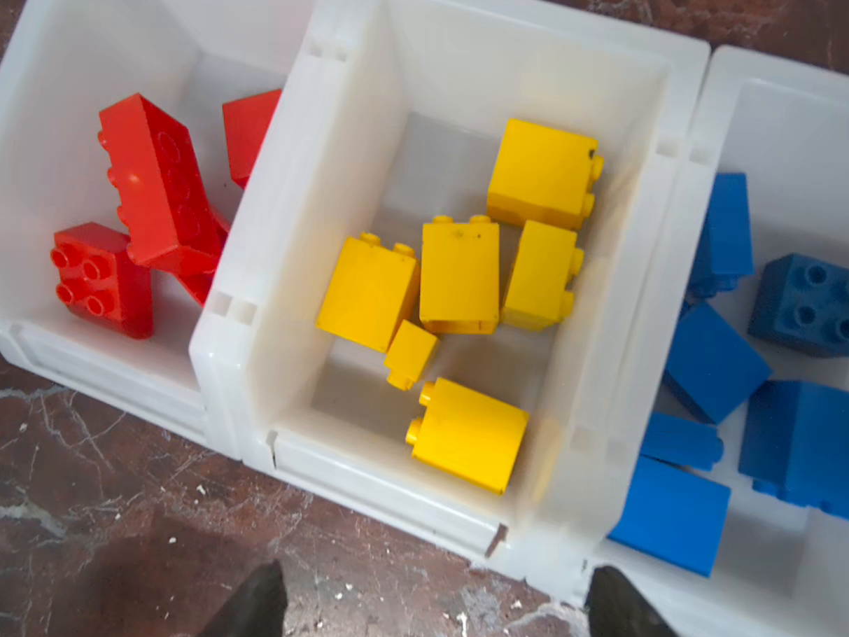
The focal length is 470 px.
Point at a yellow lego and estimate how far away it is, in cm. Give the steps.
Pixel: (468, 431)
Opposite edges: (423, 417), (516, 454)
Size in pixels = √((516 − 423)² + (454 − 417)²) = 100 px
True size ≈ 3.9 cm
Distance from the camera = focal length × true size / size in pixels = 470 × 3.9 / 100 = 18.3 cm
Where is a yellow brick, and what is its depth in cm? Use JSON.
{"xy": [374, 283], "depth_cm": 19.7}
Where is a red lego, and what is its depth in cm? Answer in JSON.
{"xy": [104, 288], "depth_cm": 21.1}
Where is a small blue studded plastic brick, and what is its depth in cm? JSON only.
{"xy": [813, 294], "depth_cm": 19.2}
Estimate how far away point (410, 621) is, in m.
0.21
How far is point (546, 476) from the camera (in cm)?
14.5
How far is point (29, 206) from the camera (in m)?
0.19
